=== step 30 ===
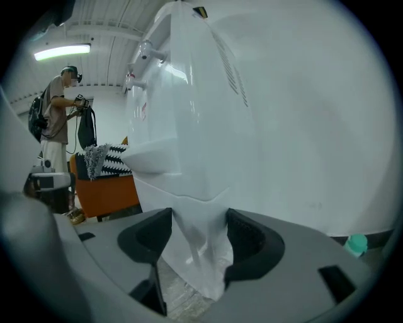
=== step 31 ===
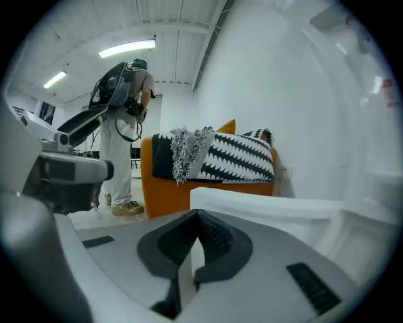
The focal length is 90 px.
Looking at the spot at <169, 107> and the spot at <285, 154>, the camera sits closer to the spot at <285, 154>.
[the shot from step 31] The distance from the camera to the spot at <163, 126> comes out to 2417 millimetres.
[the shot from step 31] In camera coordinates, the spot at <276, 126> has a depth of 455 millimetres.
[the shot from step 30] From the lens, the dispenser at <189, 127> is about 71 millimetres away.
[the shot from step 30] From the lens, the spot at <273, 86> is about 211 millimetres away.
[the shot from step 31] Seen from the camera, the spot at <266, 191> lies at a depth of 441 millimetres.
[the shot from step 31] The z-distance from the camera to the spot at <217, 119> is 1257 millimetres.
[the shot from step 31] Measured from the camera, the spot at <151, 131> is 2465 millimetres away.
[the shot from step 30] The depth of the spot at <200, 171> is 71 millimetres.
